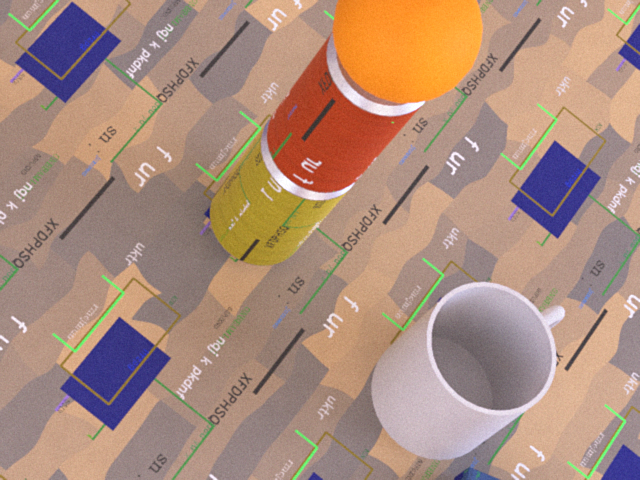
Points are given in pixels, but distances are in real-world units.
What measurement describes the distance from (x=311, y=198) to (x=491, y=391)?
21.3 centimetres

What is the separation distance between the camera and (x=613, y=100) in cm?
156.3

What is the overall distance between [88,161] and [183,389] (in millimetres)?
164

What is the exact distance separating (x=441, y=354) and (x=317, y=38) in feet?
0.790

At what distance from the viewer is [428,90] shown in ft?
3.830

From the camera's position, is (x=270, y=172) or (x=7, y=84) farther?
(x=7, y=84)

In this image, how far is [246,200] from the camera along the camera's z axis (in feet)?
4.445

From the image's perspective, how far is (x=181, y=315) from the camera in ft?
4.558

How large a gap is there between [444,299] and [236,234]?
145 mm

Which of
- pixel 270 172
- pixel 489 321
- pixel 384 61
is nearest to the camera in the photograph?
pixel 384 61

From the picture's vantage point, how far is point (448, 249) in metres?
1.472

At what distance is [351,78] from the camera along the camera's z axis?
1.207 meters

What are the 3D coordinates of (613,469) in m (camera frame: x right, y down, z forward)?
(0.198, 0.155, 1.451)

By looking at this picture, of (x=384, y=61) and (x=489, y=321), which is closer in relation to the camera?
(x=384, y=61)

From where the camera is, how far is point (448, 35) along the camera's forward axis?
115.3 cm

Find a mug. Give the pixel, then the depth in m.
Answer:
(474,360), 1.442 m

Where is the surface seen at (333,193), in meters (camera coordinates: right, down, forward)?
(0.008, -0.029, 1.320)

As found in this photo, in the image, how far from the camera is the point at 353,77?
1179 mm
